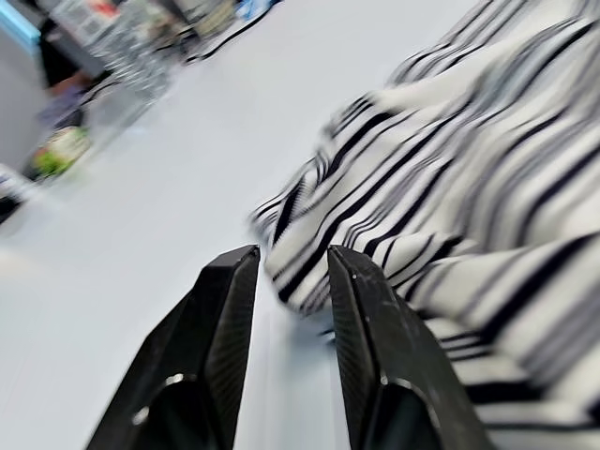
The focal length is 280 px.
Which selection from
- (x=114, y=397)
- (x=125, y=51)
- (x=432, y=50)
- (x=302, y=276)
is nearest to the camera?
(x=114, y=397)

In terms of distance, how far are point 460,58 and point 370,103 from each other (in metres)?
0.061

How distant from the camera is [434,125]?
164 millimetres

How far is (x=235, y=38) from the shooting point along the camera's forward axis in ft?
1.804

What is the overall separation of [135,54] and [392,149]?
0.480 meters

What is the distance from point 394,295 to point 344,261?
0.70 inches

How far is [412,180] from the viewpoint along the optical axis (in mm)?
148

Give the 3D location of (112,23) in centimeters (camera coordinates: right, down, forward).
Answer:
(-27.6, -31.5, 40.9)

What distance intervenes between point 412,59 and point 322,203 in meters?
0.149

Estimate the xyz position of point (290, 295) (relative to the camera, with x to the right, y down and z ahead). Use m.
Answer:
(-0.005, 0.025, 0.127)

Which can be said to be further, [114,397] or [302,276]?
[302,276]

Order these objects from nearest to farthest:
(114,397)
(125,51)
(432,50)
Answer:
(114,397) < (432,50) < (125,51)

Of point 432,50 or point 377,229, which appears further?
point 432,50

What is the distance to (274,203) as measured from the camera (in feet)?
0.636

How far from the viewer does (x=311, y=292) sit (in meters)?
0.122

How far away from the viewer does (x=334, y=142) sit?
7.41 inches

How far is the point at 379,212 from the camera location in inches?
5.72

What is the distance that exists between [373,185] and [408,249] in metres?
0.060

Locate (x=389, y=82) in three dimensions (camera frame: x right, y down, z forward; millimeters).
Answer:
(65, -117, 211)

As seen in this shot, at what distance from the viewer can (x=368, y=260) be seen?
0.081 metres

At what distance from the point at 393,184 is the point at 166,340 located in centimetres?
13.2

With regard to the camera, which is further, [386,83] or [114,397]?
[386,83]

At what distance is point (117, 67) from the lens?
0.441m
